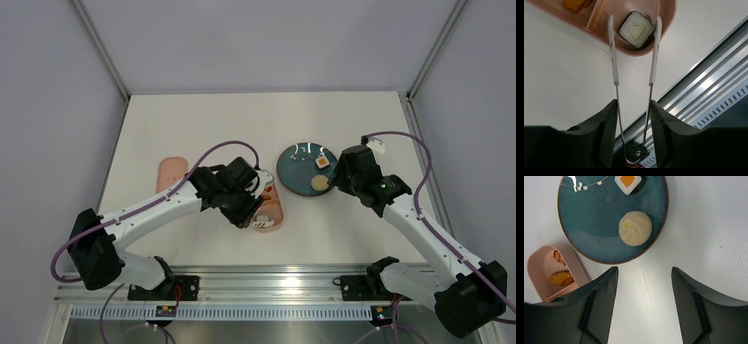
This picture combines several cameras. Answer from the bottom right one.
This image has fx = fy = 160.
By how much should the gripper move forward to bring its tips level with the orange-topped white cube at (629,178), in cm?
16.9 cm
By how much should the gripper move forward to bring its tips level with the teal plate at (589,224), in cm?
15.5 cm
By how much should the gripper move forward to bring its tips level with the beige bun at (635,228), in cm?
10.0 cm
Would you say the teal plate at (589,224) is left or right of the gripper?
Left
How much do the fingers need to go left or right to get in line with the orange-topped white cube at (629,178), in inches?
1.0 in to the left
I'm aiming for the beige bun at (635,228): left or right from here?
Left
